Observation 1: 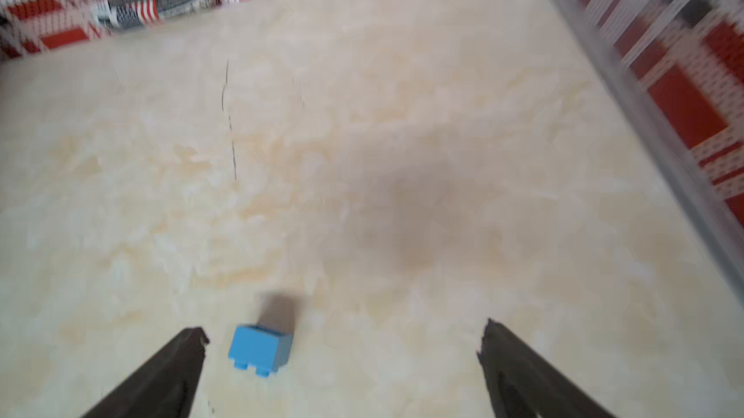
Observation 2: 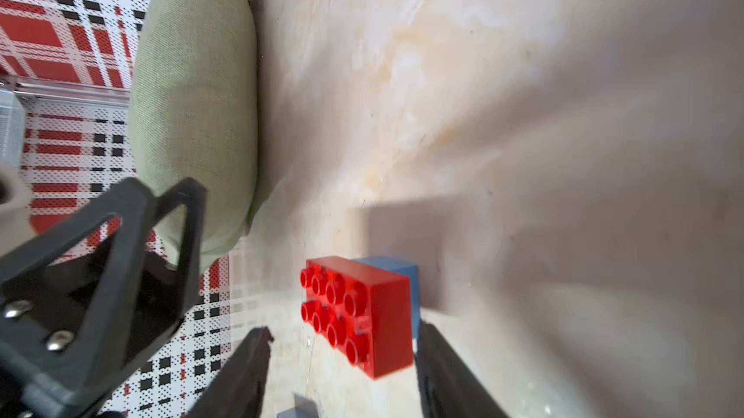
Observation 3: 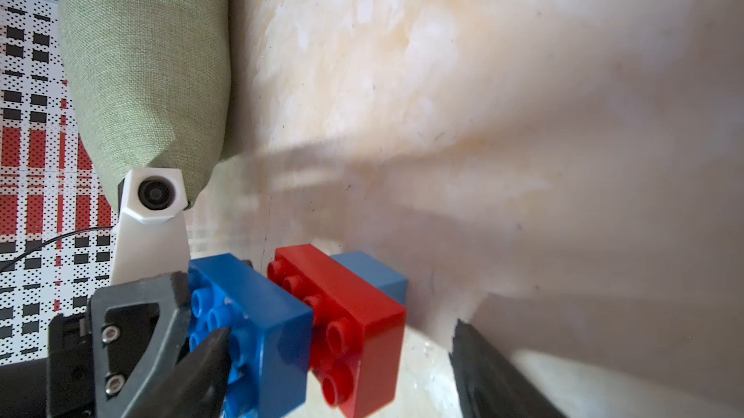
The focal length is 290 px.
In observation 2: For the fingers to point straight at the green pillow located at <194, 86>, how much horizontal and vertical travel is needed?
left: 6 inches and up: 1 inch
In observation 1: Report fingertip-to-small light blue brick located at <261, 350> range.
5 inches
